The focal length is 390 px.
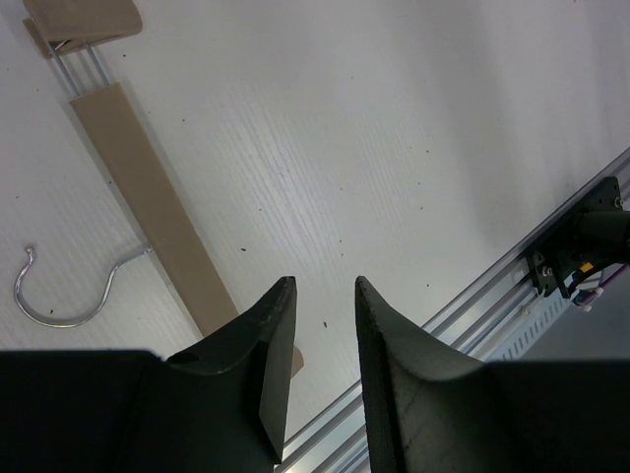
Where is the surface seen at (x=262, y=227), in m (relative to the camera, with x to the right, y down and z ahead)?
(-0.042, -0.007, 0.283)

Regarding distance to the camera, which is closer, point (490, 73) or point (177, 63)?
point (177, 63)

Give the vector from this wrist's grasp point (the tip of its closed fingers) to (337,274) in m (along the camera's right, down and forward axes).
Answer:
(0.013, 0.012, 0.170)

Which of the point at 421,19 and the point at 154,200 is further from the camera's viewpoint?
the point at 421,19

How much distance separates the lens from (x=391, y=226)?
1.121 ft

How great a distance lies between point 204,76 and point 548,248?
0.413 metres

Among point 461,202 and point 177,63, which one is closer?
point 177,63

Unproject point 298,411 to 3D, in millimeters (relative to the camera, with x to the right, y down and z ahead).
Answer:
(-18, 144, 317)

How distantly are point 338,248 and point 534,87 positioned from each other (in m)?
0.299

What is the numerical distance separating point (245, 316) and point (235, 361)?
0.031 metres

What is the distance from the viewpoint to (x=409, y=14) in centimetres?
32.5

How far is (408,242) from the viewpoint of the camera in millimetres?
354

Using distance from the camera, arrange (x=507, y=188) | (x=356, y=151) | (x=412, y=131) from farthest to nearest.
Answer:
(x=507, y=188), (x=412, y=131), (x=356, y=151)

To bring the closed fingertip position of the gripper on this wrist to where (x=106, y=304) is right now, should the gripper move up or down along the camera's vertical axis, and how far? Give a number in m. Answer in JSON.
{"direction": "down", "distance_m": 0.023}

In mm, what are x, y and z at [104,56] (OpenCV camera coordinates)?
(-126, -106, 222)

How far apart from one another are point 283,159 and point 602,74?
0.460 metres

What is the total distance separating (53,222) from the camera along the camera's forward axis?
0.219m

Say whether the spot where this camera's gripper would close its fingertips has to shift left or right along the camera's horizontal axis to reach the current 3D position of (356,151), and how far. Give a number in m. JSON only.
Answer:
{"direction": "right", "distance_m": 0.029}

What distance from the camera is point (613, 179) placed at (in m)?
0.504

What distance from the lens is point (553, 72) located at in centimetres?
43.3

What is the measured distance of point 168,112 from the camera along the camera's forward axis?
243mm

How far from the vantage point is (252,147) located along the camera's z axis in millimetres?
272

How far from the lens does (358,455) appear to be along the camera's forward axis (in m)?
0.350

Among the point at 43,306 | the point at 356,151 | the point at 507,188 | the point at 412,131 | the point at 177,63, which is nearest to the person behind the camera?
the point at 43,306

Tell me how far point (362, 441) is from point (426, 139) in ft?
0.931

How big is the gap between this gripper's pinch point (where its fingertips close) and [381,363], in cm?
7.7

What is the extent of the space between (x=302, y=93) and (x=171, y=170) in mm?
112
